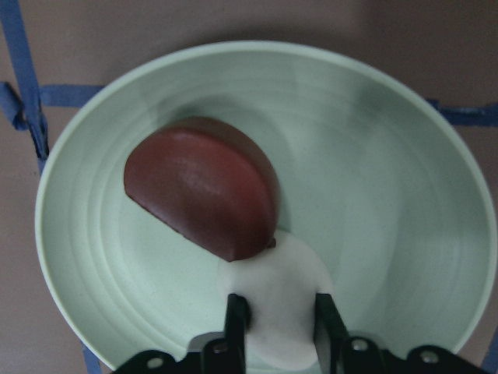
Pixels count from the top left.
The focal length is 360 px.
Please give distance of the white bun at (280,288) from the reddish-brown bun at (206,195).
A) 23.0 cm
B) 5.3 cm
C) 14.1 cm
D) 8.6 cm
Answer:
B) 5.3 cm
Determine whether the white bun at (280,288) or the reddish-brown bun at (206,195) is closer to the camera.
A) the white bun
B) the reddish-brown bun
Answer:
B) the reddish-brown bun
How wide does the hand have to open to take the reddish-brown bun at (206,195)?
A) 5.8 cm
B) 50.3 cm
C) 11.9 cm
D) 24.5 cm
Answer:
A) 5.8 cm
How far is the pale green plate from where the picture was taken?
A) 3.6 cm
B) 15.1 cm
C) 7.4 cm
D) 31.0 cm
Answer:
B) 15.1 cm
